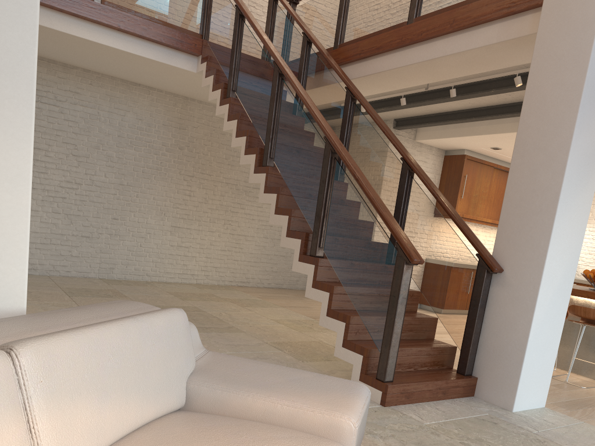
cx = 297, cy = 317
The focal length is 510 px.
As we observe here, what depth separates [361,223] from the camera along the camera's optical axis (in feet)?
12.6

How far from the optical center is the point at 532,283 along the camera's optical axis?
370cm

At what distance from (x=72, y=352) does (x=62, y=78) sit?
6738mm

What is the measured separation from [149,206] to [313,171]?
4.21m

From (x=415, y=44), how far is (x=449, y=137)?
3.12 meters

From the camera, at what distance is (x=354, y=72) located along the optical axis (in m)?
5.69

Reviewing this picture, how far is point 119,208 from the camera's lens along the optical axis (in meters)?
7.53

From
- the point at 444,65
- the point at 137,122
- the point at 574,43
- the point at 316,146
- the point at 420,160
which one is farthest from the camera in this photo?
the point at 420,160

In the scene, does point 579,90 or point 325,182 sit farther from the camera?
point 325,182

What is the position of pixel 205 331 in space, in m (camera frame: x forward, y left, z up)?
(5.07, 0.92, -0.15)

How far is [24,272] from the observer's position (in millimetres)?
1804

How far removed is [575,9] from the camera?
11.4 feet

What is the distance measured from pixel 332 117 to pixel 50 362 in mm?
4933

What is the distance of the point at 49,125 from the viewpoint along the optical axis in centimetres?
680

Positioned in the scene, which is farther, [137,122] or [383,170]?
[137,122]

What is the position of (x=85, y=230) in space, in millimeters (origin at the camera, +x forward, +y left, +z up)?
(7334, 3066, 1254)

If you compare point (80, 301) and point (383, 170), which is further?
point (80, 301)

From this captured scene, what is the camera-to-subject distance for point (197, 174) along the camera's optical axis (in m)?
8.07

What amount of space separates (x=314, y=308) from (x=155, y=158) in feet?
10.8

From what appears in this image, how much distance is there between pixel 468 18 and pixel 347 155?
1.76m

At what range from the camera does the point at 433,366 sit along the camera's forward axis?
4.13m

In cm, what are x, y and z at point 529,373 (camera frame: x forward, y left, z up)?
(383, -175, -42)

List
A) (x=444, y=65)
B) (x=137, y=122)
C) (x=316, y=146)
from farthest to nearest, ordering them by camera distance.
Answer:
1. (x=137, y=122)
2. (x=444, y=65)
3. (x=316, y=146)
